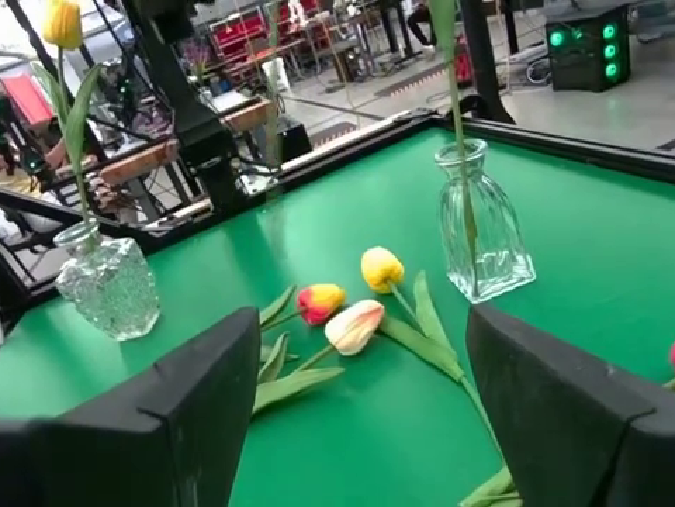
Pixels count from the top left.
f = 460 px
Say which is more distant from the camera: the spot at (591, 47) or the spot at (449, 230).
Answer: Probably the spot at (591, 47).
Need depth of the spot at (566, 37) from the camera. Report lengths in cm.
Answer: The spot at (566, 37) sits about 319.2 cm away.
Can you tell if the spot at (338, 471) is more than 60 cm away from the camera?
Answer: no
